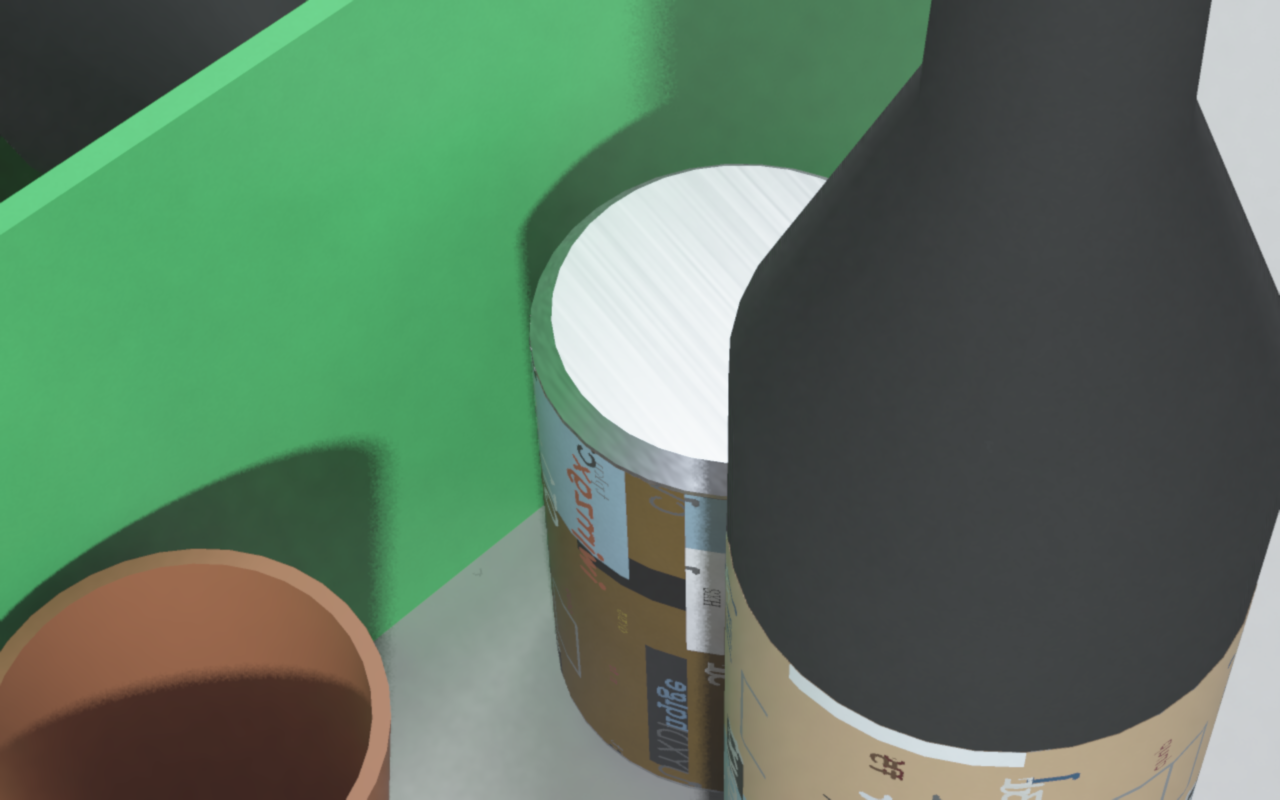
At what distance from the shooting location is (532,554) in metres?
0.551

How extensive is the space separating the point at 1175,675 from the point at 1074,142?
91 mm

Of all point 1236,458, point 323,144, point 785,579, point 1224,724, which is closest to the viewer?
point 1236,458

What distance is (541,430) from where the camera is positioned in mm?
460

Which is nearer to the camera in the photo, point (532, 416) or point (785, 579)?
point (785, 579)

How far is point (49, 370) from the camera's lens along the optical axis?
0.410m

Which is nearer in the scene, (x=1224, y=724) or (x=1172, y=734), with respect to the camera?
(x=1172, y=734)

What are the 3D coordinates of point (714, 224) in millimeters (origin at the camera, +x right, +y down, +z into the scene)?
(13, -31, 460)

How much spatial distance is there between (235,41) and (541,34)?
0.095 m

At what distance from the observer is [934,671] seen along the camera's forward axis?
337 mm

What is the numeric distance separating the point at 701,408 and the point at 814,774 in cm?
8.1

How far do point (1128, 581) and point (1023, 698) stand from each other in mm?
26

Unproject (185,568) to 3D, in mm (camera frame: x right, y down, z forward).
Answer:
(-77, 28, 439)

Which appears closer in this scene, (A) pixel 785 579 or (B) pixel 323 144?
(A) pixel 785 579

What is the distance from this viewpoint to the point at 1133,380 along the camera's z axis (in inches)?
12.09

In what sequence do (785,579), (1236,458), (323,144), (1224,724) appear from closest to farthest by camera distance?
(1236,458) < (785,579) < (323,144) < (1224,724)

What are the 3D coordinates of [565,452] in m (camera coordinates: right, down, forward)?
(-0.013, 0.009, 0.448)

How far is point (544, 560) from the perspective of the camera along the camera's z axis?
0.550 metres

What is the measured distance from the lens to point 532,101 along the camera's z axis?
46.5cm

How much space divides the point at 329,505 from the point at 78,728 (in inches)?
2.72

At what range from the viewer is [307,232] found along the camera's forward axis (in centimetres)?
43.8

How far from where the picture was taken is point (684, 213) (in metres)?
0.462

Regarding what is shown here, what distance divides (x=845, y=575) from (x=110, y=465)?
15.7 centimetres
